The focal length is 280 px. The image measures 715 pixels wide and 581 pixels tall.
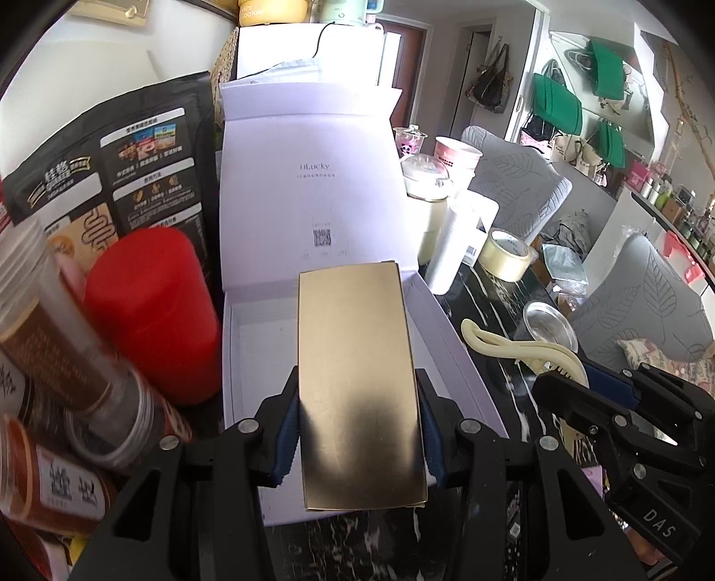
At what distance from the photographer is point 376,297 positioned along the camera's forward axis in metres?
0.110

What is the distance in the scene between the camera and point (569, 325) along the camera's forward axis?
30.3cm

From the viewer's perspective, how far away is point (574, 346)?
0.279 metres

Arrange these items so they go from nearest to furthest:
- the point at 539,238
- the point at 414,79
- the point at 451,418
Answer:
the point at 451,418, the point at 539,238, the point at 414,79

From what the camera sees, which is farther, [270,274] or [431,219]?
[431,219]

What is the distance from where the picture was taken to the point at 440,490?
0.205m

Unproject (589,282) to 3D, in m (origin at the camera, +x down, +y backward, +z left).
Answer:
(-0.129, -1.266, -1.471)

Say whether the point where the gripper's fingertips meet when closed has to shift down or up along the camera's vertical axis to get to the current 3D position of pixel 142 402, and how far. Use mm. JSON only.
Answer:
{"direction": "down", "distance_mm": 28}

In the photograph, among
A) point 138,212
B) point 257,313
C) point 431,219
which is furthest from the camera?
point 431,219

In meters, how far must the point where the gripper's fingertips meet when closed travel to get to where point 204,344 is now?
0.145

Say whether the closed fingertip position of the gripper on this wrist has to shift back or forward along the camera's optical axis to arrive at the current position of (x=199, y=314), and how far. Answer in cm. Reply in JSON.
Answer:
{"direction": "forward", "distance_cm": 5.8}

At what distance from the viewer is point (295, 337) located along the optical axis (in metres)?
0.309

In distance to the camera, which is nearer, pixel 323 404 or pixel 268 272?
pixel 323 404

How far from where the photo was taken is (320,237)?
0.951 feet

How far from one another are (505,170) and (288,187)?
628 millimetres

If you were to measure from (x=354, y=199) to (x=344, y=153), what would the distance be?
0.064 meters

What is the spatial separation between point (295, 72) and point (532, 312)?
1.754 ft

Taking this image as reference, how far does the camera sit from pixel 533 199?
0.504 m

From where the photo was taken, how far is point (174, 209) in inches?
8.37

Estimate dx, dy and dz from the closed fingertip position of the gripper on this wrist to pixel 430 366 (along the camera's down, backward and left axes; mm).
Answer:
(38, -167, -84)

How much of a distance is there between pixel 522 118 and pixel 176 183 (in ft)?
6.552

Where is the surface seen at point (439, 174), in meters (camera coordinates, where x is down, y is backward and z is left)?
(-0.168, -0.320, -0.109)

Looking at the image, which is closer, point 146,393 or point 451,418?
point 451,418

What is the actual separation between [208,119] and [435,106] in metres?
3.283

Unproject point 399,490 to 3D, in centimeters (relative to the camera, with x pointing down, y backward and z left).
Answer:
(6.6, -7.9, -1.5)

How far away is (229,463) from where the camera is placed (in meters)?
0.059

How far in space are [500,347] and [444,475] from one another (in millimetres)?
79
